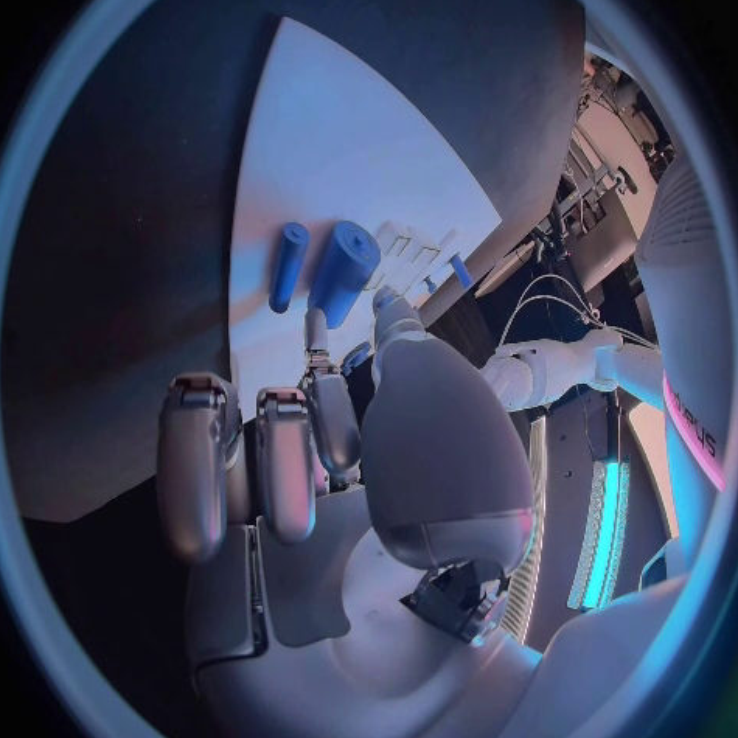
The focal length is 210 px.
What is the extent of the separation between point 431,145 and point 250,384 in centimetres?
25.6

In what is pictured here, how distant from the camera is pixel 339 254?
11.3cm

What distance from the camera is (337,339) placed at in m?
0.29

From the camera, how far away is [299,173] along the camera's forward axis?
3.08 inches

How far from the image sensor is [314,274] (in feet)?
0.48

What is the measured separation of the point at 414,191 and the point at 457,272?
0.552 ft

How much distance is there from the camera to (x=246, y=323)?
0.460 ft

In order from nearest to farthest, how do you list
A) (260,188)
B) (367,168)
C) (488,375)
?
1. (260,188)
2. (367,168)
3. (488,375)

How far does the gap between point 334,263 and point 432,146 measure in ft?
0.30

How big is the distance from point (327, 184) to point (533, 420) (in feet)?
11.28

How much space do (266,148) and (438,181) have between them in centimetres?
13.4

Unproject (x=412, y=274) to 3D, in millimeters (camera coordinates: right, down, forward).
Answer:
(46, -80, 210)

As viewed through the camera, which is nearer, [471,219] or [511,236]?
[471,219]

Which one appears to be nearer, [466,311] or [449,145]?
[449,145]

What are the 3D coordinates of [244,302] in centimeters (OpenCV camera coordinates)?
(-8.3, -3.6, 12.2)

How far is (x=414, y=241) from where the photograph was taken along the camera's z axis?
0.552 ft

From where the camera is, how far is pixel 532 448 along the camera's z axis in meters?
2.10

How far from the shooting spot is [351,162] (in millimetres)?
89

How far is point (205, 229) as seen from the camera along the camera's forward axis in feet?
0.23

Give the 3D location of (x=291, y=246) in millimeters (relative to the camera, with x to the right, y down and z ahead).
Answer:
(-40, -51, 97)

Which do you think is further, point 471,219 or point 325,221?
point 471,219

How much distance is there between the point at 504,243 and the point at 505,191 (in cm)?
28.1

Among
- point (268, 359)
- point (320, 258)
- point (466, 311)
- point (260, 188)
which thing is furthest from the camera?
point (466, 311)
